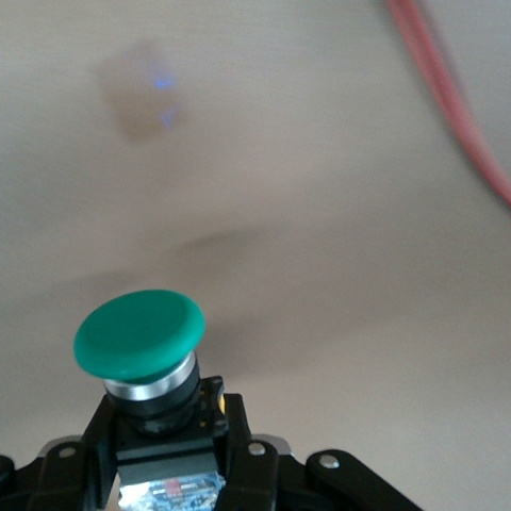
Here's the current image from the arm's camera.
Prompt: Please work out how wide the green button is.
Response: Somewhere near 1.5 in.

Prompt: The green button is how far from the camera?
Response: Somewhere near 4.7 in.

